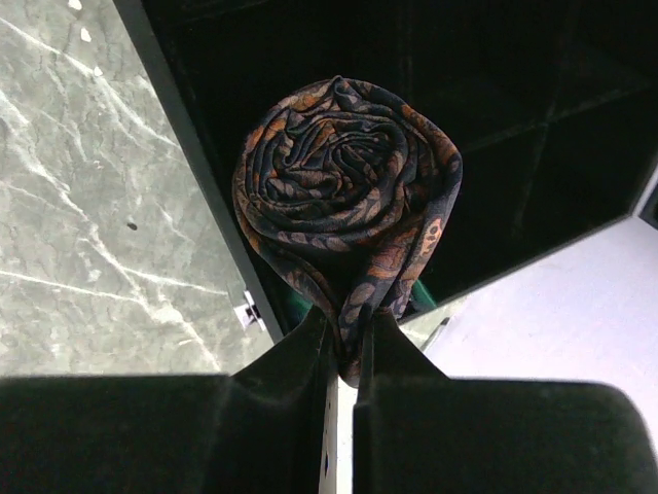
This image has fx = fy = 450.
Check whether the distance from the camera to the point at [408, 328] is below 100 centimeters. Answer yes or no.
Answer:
Yes
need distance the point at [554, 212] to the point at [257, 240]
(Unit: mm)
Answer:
208 millimeters
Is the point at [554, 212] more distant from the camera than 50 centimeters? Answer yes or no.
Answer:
No
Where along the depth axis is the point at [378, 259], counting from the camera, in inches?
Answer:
4.5 inches
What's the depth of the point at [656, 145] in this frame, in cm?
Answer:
23.3 centimeters
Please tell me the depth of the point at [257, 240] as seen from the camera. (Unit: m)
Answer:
0.126 meters
